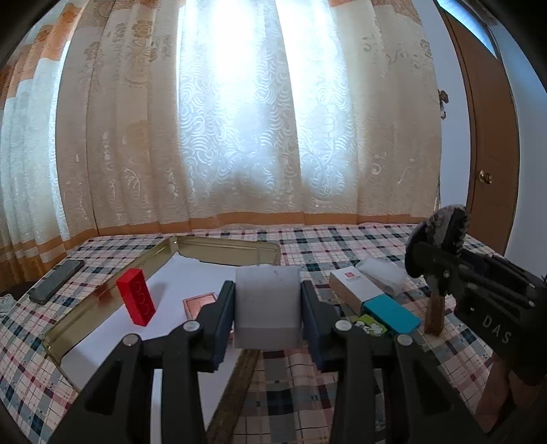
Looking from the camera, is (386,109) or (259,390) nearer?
(259,390)

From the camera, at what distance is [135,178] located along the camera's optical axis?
43.2 cm

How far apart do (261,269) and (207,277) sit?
21.2 centimetres

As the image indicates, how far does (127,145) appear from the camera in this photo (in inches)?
15.52

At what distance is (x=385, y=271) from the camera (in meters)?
0.271

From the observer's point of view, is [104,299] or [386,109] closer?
[104,299]

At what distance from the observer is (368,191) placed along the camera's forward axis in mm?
493

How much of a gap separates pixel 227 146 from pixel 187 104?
14.2 centimetres

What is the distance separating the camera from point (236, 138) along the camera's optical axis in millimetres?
447

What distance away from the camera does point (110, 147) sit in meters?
0.386

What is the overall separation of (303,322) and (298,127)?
43.1cm

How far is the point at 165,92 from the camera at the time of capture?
13.50 inches

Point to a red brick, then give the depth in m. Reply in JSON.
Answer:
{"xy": [136, 296], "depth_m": 0.188}

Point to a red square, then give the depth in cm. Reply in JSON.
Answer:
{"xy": [349, 275], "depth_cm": 26.5}

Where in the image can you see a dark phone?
[56, 281]

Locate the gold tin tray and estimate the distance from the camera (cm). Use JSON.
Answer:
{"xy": [103, 292], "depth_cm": 19.2}

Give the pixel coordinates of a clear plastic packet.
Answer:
(383, 275)

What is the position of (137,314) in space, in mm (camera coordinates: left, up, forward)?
(147, -91, 189)

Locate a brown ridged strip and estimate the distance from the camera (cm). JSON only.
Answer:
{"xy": [435, 313], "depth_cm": 18.4}

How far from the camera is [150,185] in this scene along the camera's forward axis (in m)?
0.447

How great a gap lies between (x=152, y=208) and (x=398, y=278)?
21.44 inches

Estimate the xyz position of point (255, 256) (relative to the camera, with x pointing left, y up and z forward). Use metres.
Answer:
(0.018, -0.035, 0.319)

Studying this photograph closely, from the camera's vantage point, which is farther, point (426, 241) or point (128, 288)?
point (128, 288)
